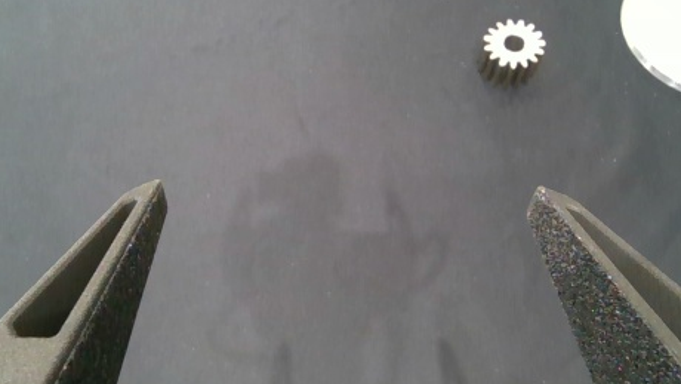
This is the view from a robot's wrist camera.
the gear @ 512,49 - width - 3.9 cm
